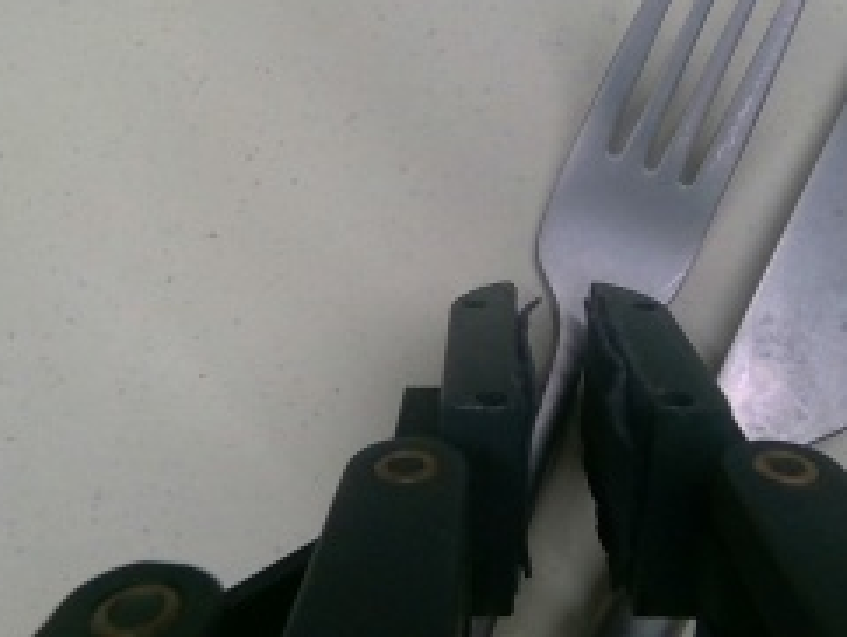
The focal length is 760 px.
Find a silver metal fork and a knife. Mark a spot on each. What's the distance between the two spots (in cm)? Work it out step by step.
Silver metal fork: at (638, 187), depth ≈ 10.2 cm
Knife: at (824, 302), depth ≈ 11.2 cm
Offset in the image plane ≈ 3.3 cm
Depth offset = 11.2 - 10.2 = 1.0 cm
Distance = √(offset in the image plane² + depth offset²) = √(3.3² + 1.0²) = 3.4 cm
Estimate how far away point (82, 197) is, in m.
0.113
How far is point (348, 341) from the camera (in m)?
0.111
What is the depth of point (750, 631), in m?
0.064
